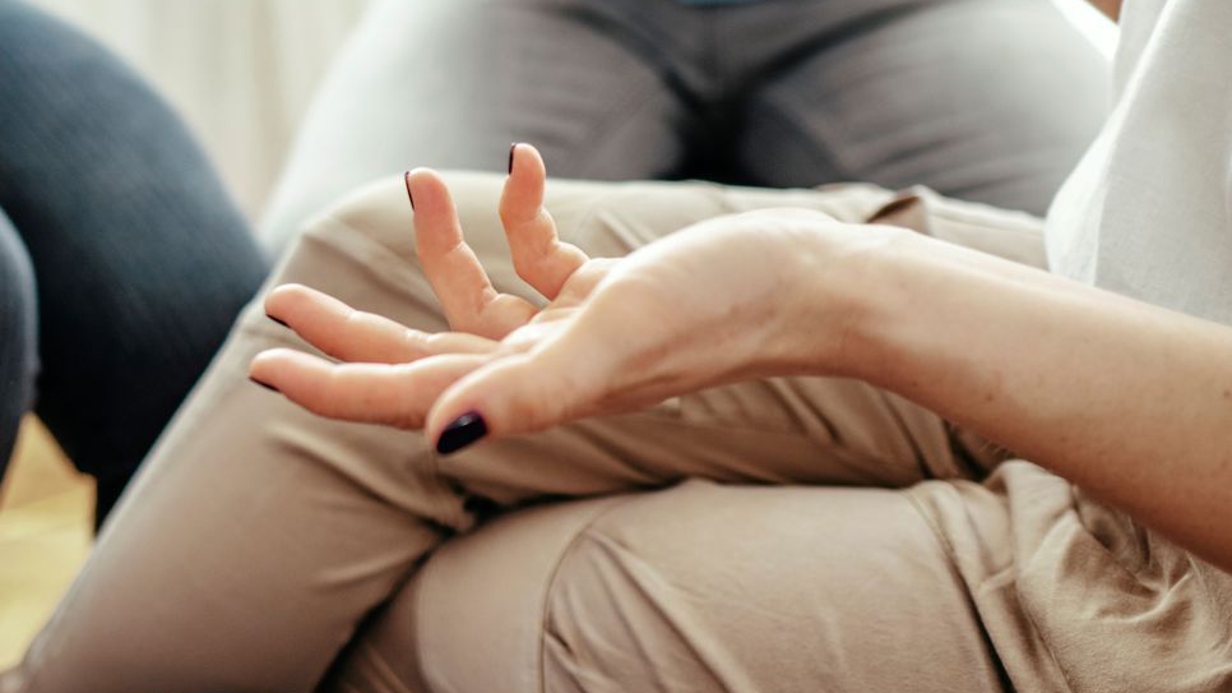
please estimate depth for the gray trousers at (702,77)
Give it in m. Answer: 1.30 m
